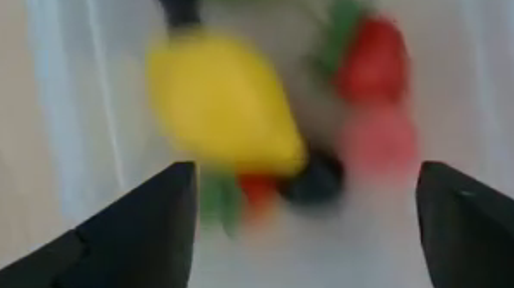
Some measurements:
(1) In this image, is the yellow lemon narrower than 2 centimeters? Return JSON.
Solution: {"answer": false}
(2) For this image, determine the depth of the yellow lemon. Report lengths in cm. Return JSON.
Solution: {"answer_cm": 17.6}
